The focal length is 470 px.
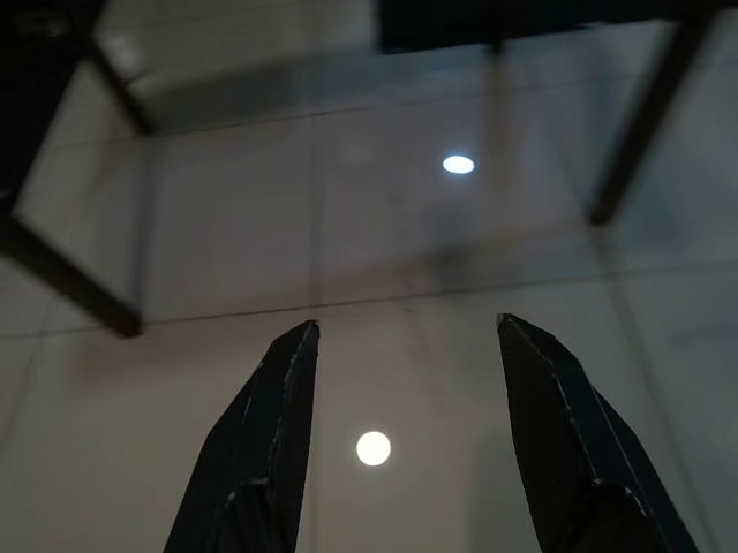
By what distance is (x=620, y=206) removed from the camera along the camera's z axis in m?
0.926

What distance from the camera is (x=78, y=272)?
0.774 meters

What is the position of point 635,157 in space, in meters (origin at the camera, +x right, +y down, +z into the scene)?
(0.442, -0.205, 0.773)

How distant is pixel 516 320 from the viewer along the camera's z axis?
11.0 cm

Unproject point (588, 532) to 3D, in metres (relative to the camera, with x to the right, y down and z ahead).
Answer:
(0.033, 0.038, 0.070)

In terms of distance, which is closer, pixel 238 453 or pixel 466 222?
pixel 238 453

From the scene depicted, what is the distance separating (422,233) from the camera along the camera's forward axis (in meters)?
0.948

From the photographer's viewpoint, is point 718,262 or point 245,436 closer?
point 245,436

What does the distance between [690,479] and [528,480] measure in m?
0.804

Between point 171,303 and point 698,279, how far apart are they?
0.996 meters

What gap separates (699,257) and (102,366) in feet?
3.738

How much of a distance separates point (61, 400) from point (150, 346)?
186 millimetres

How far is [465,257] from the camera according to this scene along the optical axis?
2.989 feet

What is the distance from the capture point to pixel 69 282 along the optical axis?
0.766 m

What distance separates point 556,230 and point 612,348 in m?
0.246

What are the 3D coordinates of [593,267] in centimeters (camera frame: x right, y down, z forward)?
(41.8, -2.3, 87.4)

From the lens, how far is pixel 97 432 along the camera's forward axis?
2.756ft

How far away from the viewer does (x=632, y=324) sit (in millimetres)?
824

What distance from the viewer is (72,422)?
0.857 meters

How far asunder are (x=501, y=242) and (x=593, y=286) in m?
0.185

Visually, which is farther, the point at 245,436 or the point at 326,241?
the point at 326,241
